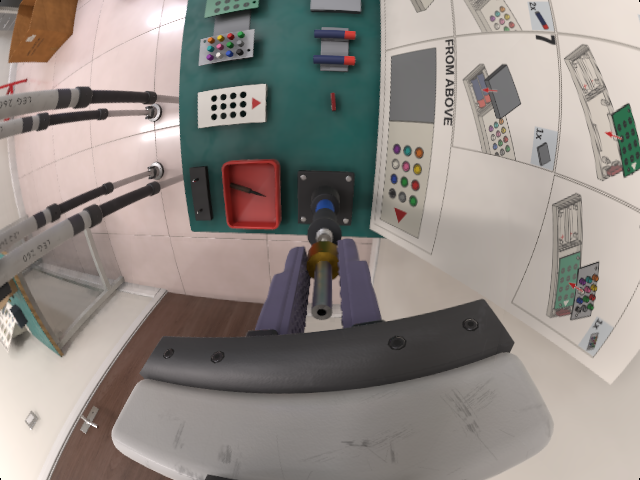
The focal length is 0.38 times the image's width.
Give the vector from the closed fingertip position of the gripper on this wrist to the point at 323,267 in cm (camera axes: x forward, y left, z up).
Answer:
(-2.1, 0.1, -0.5)

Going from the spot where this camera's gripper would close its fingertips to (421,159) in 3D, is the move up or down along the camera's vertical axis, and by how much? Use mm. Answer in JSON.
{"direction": "up", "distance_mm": 84}

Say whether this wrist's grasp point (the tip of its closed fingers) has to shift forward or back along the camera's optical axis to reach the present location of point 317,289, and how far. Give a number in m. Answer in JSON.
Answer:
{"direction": "back", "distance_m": 0.038}

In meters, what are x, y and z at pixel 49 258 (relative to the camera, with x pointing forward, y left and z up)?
(1.366, 2.873, -0.197)

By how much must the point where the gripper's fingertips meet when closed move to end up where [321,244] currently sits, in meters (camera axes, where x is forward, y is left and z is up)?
(-0.008, 0.002, 0.008)

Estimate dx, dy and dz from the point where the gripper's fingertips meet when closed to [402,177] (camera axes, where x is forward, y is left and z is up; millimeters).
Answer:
(73, -80, 73)

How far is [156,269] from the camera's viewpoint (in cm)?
130.9

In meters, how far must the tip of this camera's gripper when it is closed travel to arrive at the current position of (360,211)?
0.148

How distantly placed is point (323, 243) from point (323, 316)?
2.04 inches

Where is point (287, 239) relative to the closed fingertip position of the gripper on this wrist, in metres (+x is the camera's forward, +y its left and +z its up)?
(1.037, 0.164, 0.013)

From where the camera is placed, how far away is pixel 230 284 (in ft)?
4.343

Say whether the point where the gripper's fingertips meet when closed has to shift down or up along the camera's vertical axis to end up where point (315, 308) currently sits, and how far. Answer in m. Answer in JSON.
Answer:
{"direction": "down", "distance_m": 0.020}

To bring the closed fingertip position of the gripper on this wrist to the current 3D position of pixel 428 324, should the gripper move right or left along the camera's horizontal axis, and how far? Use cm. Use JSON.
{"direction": "right", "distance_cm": 2.6}

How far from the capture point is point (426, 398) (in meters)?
0.038

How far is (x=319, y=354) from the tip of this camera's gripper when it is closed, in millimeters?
98

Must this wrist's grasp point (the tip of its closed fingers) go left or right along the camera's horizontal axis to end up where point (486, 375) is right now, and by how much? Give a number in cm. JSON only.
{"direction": "right", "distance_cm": 3.3}

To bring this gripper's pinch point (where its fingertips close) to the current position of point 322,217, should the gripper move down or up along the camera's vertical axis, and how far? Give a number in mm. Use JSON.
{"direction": "up", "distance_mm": 28}

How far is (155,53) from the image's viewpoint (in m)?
0.763
